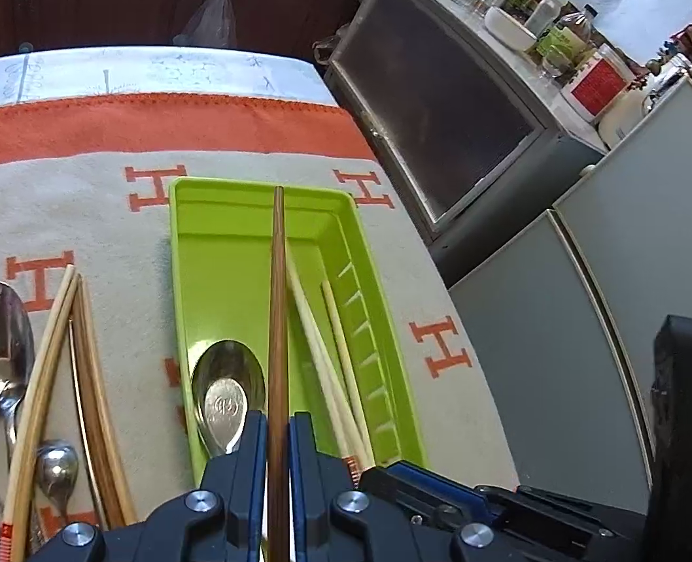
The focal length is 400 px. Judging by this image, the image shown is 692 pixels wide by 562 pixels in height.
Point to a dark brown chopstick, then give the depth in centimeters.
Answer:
(277, 294), 15.0 centimeters

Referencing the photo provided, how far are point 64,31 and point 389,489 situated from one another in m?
0.982

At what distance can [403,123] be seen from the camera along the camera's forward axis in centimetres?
79.8

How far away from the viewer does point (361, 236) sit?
0.827ft

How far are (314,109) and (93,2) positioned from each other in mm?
662

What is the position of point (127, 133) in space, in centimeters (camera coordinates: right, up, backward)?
(-16.7, 12.1, -26.9)

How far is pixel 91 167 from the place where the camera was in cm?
23.9

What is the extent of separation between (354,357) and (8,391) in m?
0.203

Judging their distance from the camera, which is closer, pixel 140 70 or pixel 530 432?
pixel 140 70

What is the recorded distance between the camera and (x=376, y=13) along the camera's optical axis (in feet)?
2.620

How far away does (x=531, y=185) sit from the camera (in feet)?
2.023

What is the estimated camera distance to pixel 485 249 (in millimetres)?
760

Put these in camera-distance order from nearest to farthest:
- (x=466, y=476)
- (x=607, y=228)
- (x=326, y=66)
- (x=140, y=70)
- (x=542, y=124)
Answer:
(x=466, y=476) → (x=140, y=70) → (x=607, y=228) → (x=542, y=124) → (x=326, y=66)

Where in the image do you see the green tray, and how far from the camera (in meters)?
(224, 243), 0.256 meters

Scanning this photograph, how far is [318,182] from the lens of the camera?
332mm

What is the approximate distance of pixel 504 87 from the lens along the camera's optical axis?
589 millimetres

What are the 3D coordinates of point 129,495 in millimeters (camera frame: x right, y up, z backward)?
(-104, -106, -157)

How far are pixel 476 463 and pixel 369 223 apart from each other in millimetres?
208

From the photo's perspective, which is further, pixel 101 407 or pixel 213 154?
pixel 213 154
